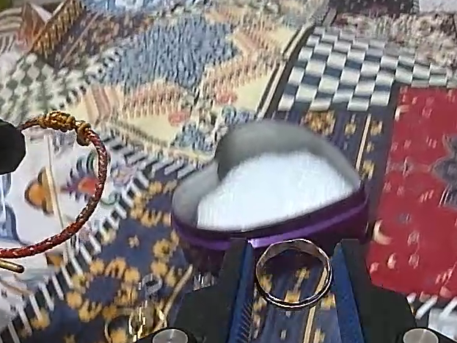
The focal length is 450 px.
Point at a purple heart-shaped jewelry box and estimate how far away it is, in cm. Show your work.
Location: (343, 219)
Edge pixels: (172, 207), (358, 175)
Size in the image = sqrt((358 - 172)**2 + (207 - 175)**2) = 189 px
True size ~ 9.6 cm
Depth = focal length * true size / size in the image = 450 * 9.6 / 189 = 22.9 cm
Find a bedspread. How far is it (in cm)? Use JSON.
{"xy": [180, 36], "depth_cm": 42.4}
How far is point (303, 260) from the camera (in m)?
0.225
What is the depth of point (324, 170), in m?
0.242
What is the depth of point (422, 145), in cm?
28.6
